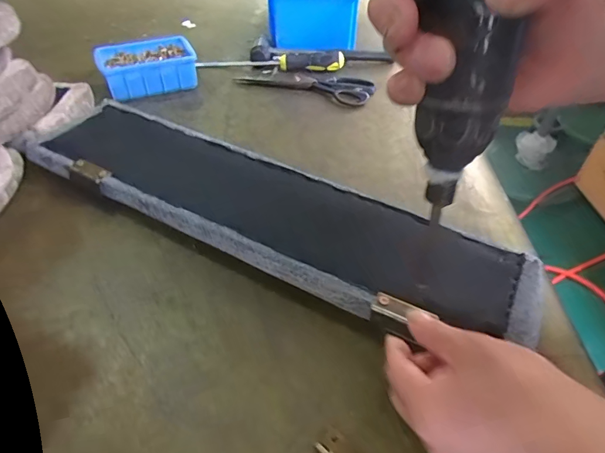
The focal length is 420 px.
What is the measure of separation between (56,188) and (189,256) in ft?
0.644

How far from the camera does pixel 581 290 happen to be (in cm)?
134.7

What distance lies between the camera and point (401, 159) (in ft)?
1.771

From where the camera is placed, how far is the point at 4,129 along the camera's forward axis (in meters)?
0.469

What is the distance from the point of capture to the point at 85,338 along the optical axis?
0.352 meters

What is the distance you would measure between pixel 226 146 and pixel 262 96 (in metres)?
0.196

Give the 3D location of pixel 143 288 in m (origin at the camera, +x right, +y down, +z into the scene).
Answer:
(-0.148, 0.057, 0.386)

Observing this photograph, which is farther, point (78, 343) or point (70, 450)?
point (78, 343)

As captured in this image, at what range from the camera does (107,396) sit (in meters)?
0.316

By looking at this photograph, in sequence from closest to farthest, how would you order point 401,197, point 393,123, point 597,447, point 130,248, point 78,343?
point 597,447 < point 78,343 < point 130,248 < point 401,197 < point 393,123

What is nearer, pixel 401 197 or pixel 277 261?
pixel 277 261

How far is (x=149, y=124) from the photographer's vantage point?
1.688 ft

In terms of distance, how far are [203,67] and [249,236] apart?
1.430 ft

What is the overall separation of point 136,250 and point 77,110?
9.78 inches

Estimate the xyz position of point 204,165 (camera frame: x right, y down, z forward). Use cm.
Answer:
(-11.4, -7.1, 48.5)

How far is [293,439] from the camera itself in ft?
0.983

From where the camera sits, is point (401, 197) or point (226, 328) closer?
point (226, 328)

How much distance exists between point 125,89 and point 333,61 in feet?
1.118

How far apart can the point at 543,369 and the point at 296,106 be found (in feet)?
1.647

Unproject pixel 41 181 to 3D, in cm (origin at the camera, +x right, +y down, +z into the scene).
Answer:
(-30.2, -5.2, 48.1)

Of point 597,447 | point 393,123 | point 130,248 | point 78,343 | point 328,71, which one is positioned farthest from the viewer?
point 328,71

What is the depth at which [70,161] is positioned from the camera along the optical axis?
46.1 cm

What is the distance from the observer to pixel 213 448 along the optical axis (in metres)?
0.293
